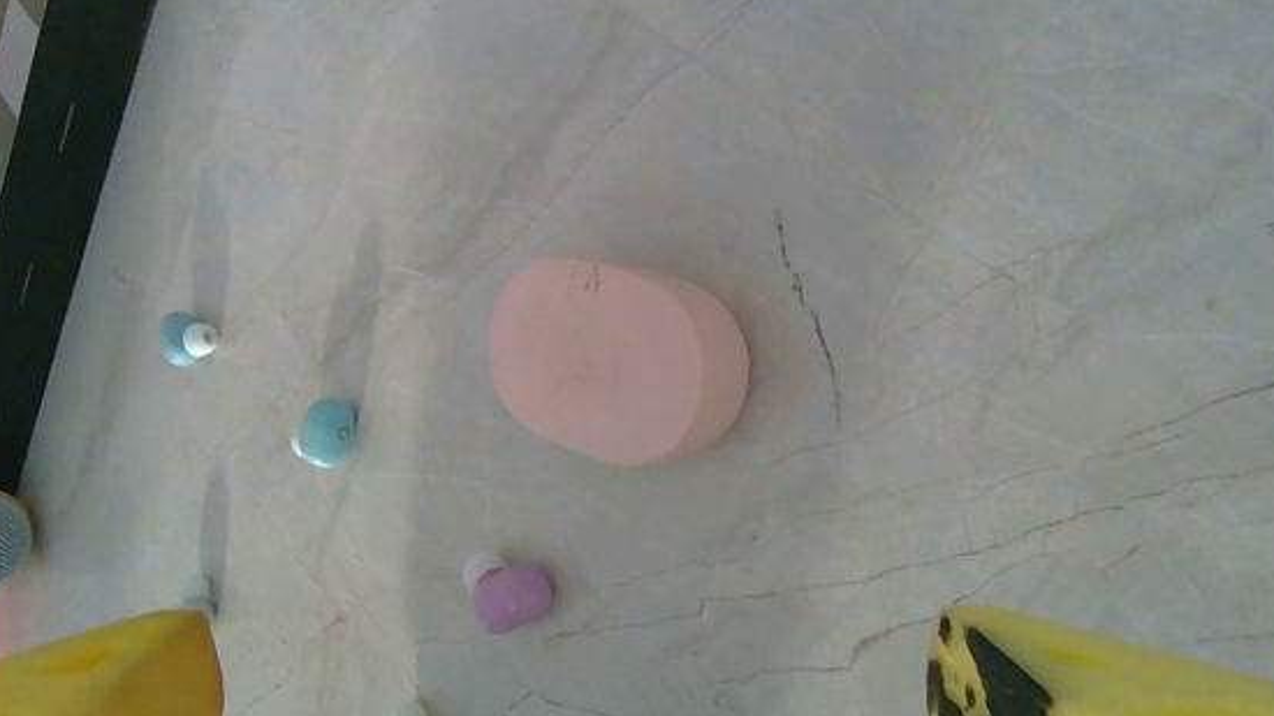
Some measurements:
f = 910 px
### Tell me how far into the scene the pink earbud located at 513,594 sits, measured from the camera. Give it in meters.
Approximately 0.224 meters

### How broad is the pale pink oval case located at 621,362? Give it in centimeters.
Approximately 4.0 centimeters

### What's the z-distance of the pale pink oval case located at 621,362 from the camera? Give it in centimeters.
Approximately 18.5 centimeters

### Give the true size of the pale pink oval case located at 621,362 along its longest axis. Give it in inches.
Approximately 2.3 inches

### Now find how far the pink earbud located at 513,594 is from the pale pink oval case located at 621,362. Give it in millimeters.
Approximately 75 millimeters

